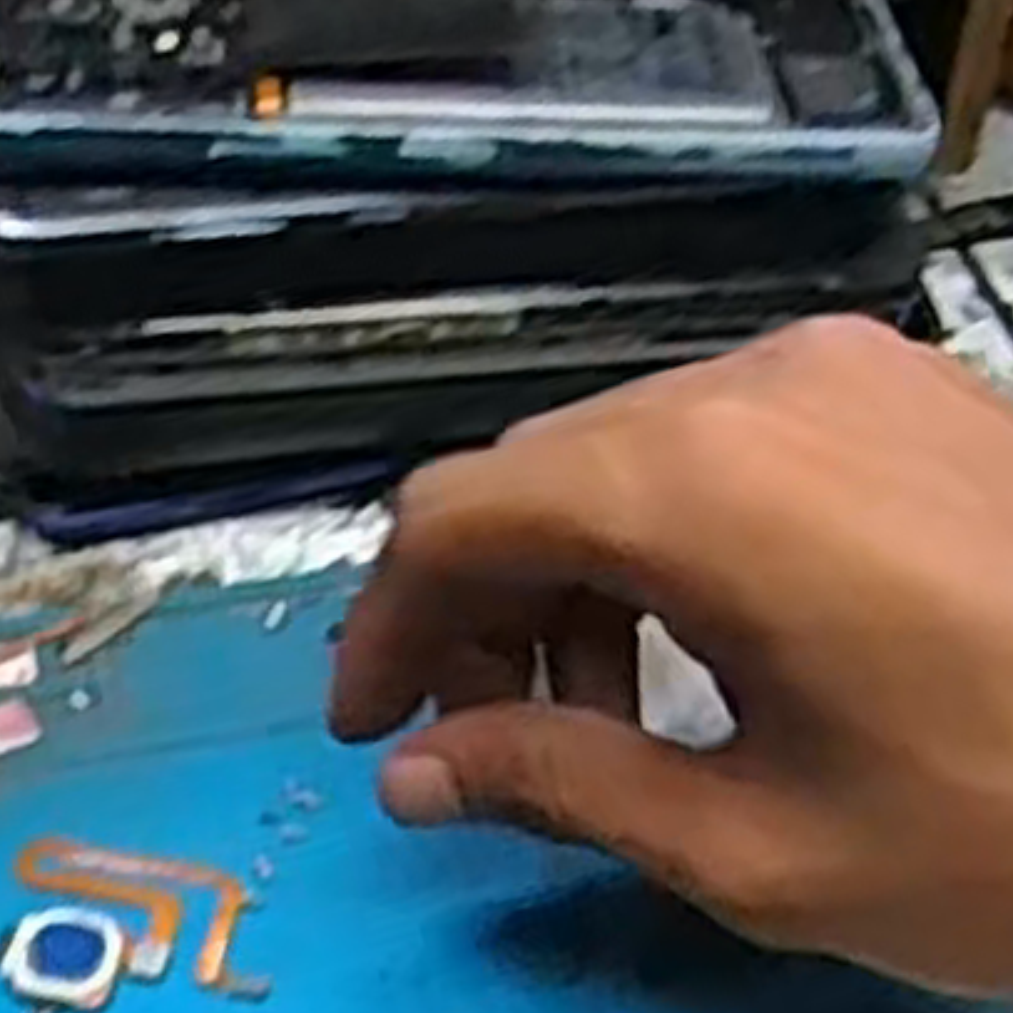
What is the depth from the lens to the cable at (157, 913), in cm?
29.2
